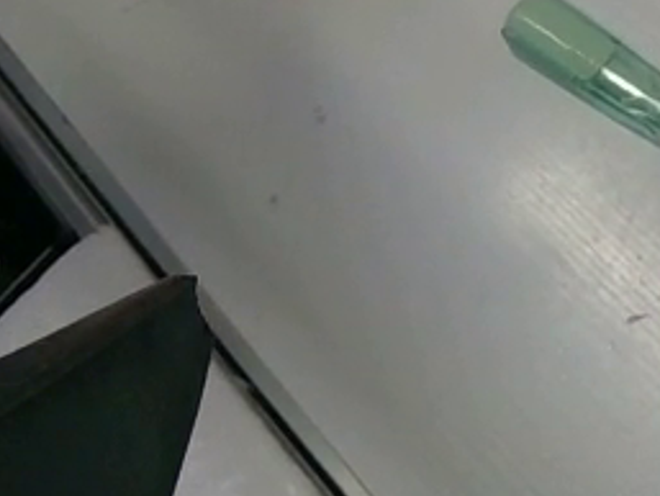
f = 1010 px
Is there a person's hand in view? No, no hand is visible.
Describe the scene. A pale grey, slightly marked surface fills most of the view, with a soft patch of reflected light on the right. A shiny green, partly see-through object with a rounded end enters from the top right. A dark, pointed shape, likely part of the gripper, reaches in at the lower left, near the surface's edge.
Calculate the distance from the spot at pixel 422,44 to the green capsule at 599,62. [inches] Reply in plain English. Roughly 3.3in.
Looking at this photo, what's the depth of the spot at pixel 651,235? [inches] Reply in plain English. Depth: 13.6in.
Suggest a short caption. Shiny green object on a pale surface
